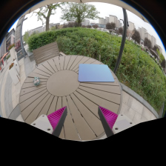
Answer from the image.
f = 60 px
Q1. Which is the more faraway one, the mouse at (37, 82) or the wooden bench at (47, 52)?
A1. The wooden bench

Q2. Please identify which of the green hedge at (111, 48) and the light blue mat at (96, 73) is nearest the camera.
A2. The light blue mat

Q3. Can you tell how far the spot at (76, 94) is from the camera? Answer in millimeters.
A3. 368 mm

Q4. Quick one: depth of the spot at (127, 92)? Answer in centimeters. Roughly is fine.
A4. 129 cm

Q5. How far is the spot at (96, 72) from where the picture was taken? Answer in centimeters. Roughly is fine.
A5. 50 cm

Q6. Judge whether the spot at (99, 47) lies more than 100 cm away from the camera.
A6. Yes

